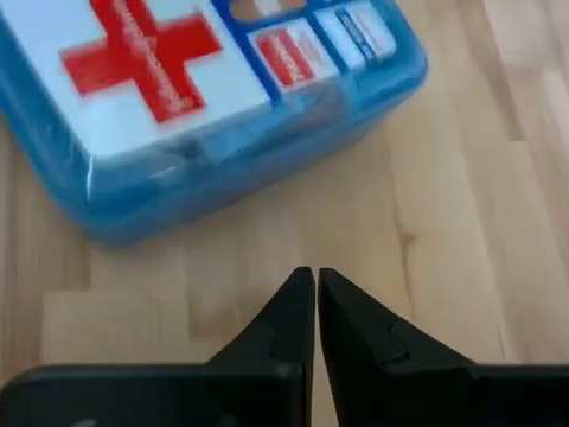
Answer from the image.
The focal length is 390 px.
> Guess how far point column 398, row 331 is from the lens. Round it.
7 cm
> How far from the camera would you say point column 136, row 401 is? Round it.
3 cm
> Which is at less depth: point column 301, row 292 or point column 148, row 382?
Point column 148, row 382
> Assess if point column 419, row 402 is at a larger distance from the camera than point column 268, row 325. (Y/N)
N
> Give me the direct distance from point column 398, row 331 to point column 419, row 402. Round it.
2 cm
> In this picture, how far from the camera is point column 351, row 384? Round it.
7 cm
